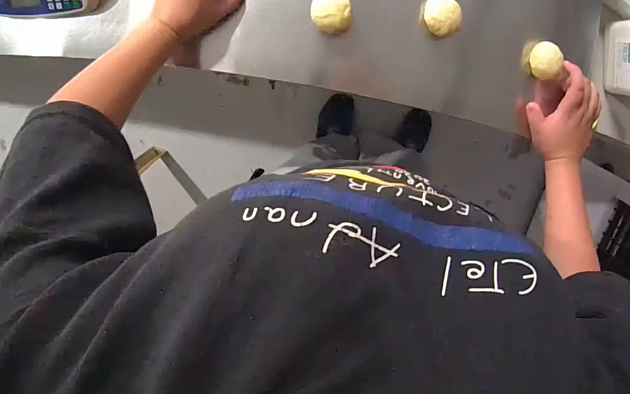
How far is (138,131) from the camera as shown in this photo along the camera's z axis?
1.305 m

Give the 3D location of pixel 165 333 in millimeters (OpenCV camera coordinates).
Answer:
(-58, 55, 140)

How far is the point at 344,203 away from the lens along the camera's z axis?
20.0 cm

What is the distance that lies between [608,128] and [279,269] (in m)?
0.587

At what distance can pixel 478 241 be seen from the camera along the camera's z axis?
8.26 inches

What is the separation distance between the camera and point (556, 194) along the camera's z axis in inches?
15.82

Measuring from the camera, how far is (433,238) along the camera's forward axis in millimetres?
210

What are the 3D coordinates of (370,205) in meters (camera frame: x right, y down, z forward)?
(0.029, 0.004, 0.206)

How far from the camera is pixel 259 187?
203mm

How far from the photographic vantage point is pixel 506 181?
1328mm

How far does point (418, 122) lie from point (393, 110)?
0.096 meters

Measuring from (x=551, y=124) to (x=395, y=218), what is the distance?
0.334 meters

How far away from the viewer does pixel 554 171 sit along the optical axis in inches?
16.41

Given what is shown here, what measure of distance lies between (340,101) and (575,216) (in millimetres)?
1032

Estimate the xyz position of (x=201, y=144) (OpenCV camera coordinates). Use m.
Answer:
(-0.387, -0.178, 1.283)

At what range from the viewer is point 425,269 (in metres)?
0.201
